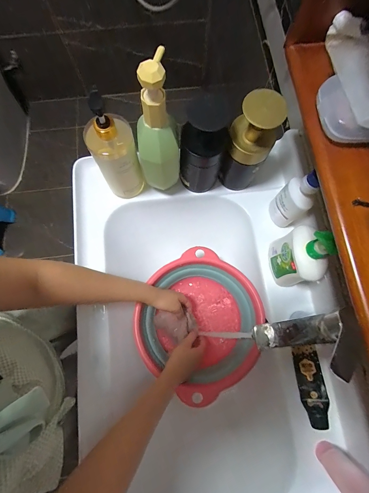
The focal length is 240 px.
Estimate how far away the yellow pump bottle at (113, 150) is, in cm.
44.6
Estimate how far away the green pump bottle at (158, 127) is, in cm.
40.3
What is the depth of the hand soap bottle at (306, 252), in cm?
43.0
